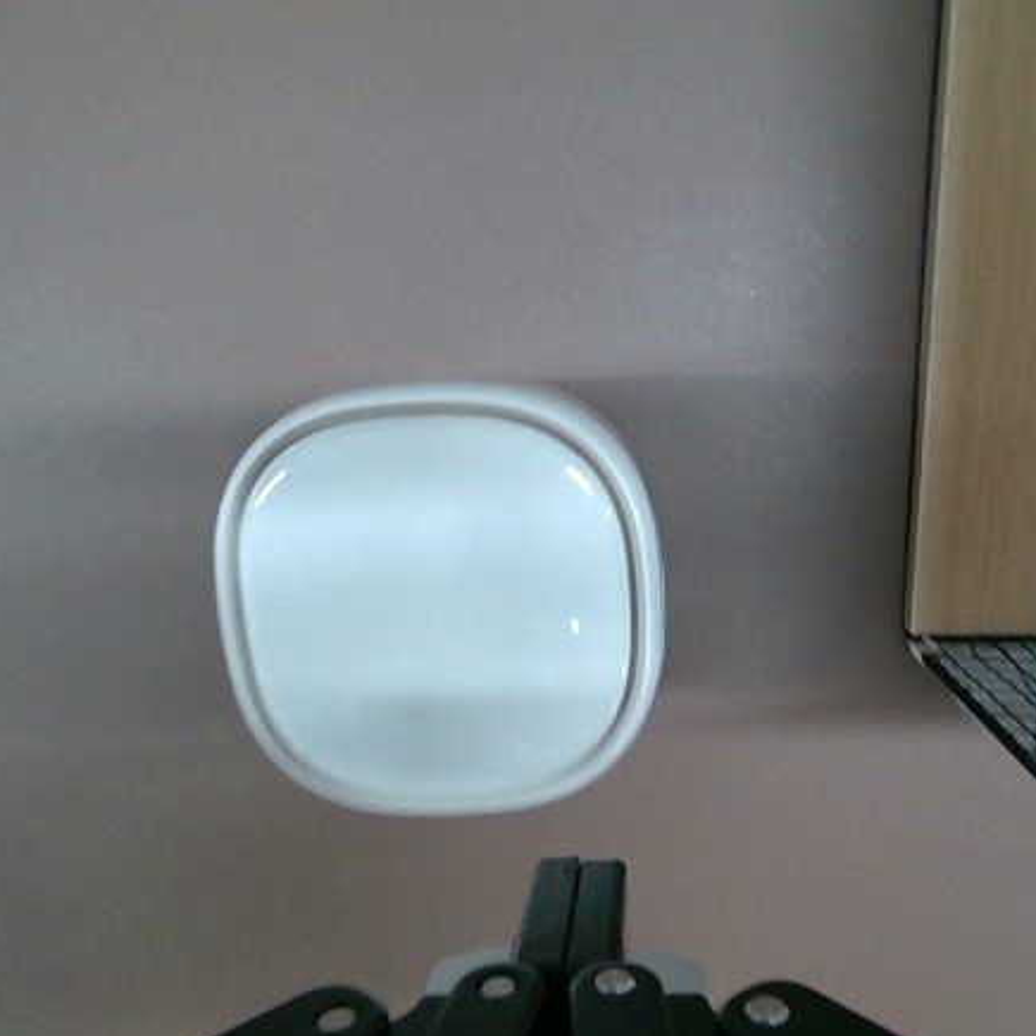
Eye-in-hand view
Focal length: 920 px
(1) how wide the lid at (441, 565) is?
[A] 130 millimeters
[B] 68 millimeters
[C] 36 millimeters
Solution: A
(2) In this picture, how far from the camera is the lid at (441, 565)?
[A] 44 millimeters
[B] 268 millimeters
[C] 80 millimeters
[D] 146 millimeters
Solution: B
